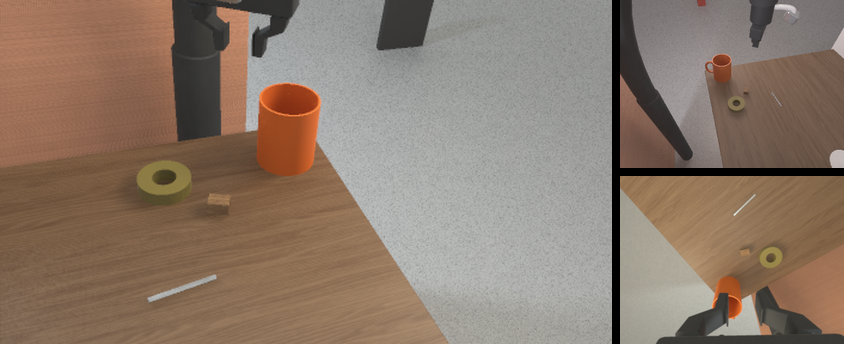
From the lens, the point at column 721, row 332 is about 157.2 centimetres away.
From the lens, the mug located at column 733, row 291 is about 29.9 centimetres away.
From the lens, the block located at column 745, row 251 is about 32.3 centimetres away.
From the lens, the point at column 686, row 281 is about 127.1 centimetres away.
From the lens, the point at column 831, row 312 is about 50.1 centimetres away.
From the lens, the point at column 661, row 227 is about 31.8 centimetres away.
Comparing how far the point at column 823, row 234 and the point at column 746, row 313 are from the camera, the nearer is the point at column 823, row 234.
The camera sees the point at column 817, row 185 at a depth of 27.9 centimetres.
